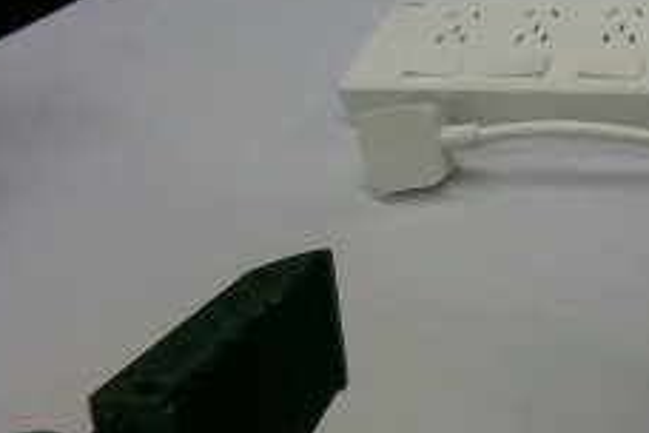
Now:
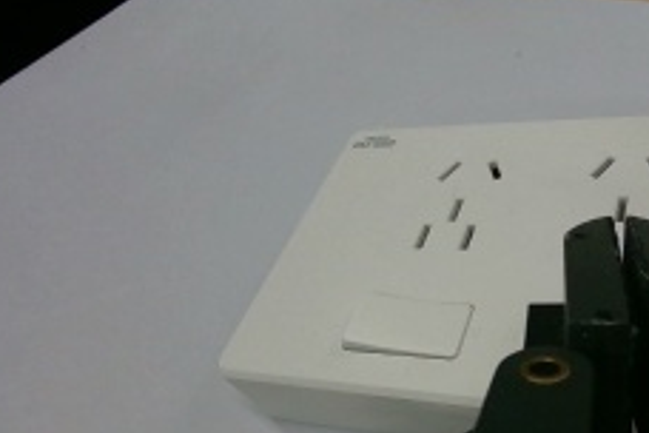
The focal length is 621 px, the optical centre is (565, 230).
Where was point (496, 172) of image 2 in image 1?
[477, 15]
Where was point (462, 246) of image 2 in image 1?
[460, 41]
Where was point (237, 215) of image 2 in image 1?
[318, 49]
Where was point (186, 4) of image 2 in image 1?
out of view
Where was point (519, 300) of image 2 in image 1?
[487, 58]
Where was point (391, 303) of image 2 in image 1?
[425, 60]
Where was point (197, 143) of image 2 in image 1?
[283, 16]
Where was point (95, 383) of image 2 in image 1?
[246, 118]
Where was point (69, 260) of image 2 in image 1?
[210, 70]
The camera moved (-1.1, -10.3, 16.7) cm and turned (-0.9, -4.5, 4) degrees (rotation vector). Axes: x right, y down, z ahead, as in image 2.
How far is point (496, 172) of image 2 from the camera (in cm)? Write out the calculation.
In image 1: (477, 15)
Lens distortion: small
Corrected for the turn = (477, 15) rotated by (0.9, 4.5, -4) degrees = (511, 11)
Shift in y = 11 − 172 = -161 px
Pixels from centre = 11 − 230 = -219 px
Depth = (focal length × move down − pixels from centre × move ahead) / shift = (621 × (-10.3) − (-219) × 16.7) / (-161) = (-6396.3 − (-3657.3)) / (-161) = -2739 / (-161) = 17.0 cm
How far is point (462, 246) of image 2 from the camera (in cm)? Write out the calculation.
In image 1: (460, 41)
Lens distortion: small
Corrected for the turn = (460, 41) rotated by (0.9, 4.5, -4) degrees = (496, 38)
Shift in y = 38 − 246 = -208 px
Pixels from centre = 38 − 230 = -192 px
Depth = (focal length × move down − pixels from centre × move ahead) / shift = (621 × (-10.3) − (-192) × 16.7) / (-208) = (-6396.3 − (-3206.4)) / (-208) = -3189.9 / (-208) = 15.3 cm
